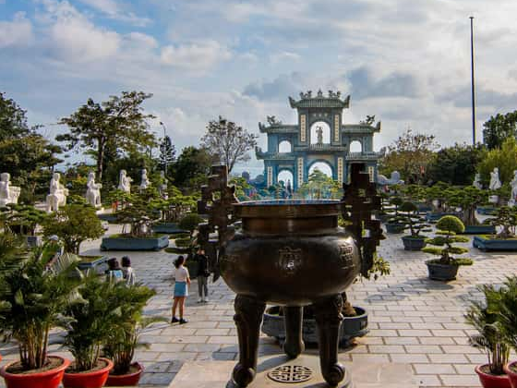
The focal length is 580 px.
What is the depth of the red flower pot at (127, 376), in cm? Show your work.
Edge pixels: (105, 385), (143, 369)
True size ~ 39.4 cm
Apparent size = sqrt((143 - 105)**2 + (385 - 369)**2) = 41 px
Distance = focal length * true size / apparent size = 580 * 39.4 / 41 = 557.4 cm
